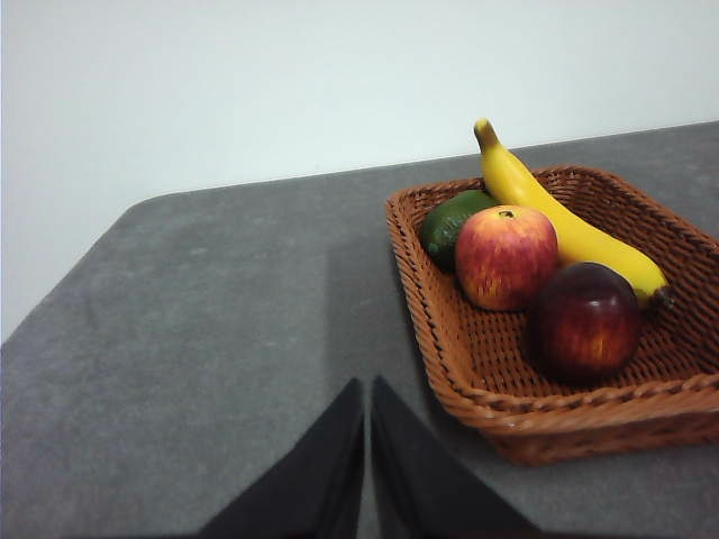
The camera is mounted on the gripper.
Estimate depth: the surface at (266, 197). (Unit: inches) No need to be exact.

about 27 in

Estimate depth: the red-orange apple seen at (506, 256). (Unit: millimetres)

about 329 mm

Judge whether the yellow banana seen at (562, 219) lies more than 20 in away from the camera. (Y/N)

N

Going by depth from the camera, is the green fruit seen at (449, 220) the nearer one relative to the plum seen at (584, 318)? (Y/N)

N

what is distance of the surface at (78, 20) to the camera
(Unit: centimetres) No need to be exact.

about 62 cm

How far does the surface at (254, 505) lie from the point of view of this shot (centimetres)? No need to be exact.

about 7 cm

